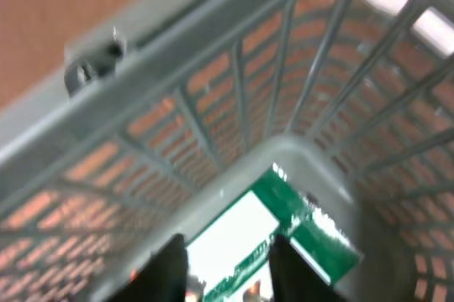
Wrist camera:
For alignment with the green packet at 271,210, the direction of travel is right.
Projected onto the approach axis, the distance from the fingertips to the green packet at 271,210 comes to 185 millimeters.
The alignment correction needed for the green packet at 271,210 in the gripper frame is 51 millimeters right and 131 millimeters down.
